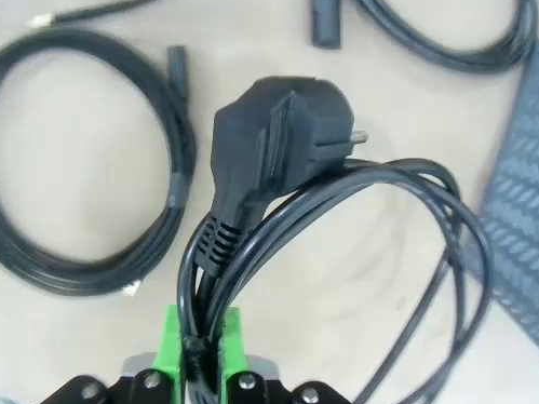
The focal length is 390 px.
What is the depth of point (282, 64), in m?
0.22
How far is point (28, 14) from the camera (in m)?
0.18
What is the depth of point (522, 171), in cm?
23.3
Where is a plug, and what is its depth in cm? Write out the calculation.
Position in the image: (283, 136)
Opposite edges: (215, 115), (283, 194)
Size in pixels = sqrt((283 - 215)**2 + (194 - 115)**2) = 104 px
Actual size ~ 3.0 cm
Depth = focal length * actual size / size in pixels = 390 * 3.0 / 104 = 11.2 cm
